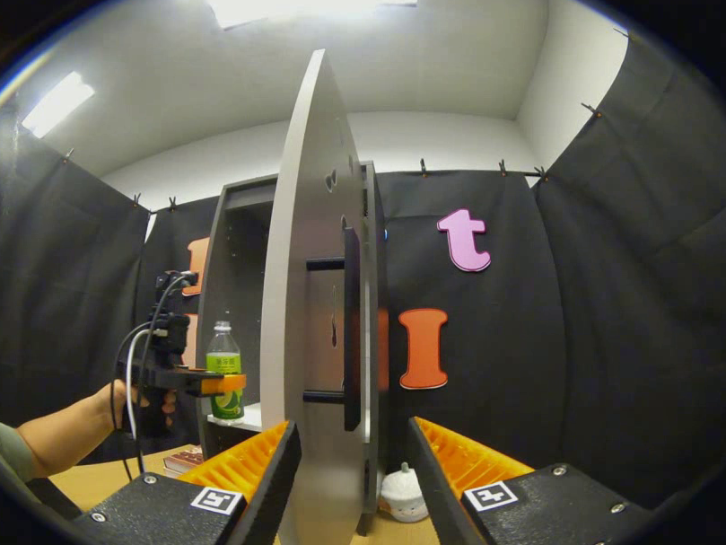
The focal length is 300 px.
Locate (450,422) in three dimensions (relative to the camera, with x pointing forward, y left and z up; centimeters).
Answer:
(64.4, -24.0, -44.5)

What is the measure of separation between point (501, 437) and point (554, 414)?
177mm

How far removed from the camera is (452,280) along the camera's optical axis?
0.775 metres

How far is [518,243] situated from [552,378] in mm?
459

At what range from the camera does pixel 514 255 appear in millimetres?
773

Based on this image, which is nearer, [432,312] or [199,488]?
[199,488]

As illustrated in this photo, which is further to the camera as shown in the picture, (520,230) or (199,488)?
(520,230)

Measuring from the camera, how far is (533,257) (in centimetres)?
76.1

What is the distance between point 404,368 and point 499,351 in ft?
0.873

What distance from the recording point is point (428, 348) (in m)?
0.722

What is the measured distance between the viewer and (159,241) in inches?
35.27

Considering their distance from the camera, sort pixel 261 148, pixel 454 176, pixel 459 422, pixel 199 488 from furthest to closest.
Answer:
pixel 261 148 → pixel 454 176 → pixel 459 422 → pixel 199 488

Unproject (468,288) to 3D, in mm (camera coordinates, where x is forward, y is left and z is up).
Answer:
(762, -295, -48)

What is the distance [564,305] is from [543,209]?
374 mm

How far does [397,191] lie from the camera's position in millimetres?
897

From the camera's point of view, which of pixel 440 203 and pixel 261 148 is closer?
pixel 440 203

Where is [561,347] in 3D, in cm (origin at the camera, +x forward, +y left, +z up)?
(65.7, -57.2, -23.0)

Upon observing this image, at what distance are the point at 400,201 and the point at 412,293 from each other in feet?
1.101

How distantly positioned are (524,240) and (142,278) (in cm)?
133.0

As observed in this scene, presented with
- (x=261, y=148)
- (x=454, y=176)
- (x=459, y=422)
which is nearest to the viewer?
(x=459, y=422)

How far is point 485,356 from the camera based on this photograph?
69.3 centimetres

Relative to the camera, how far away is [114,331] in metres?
0.757

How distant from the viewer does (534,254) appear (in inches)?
30.07
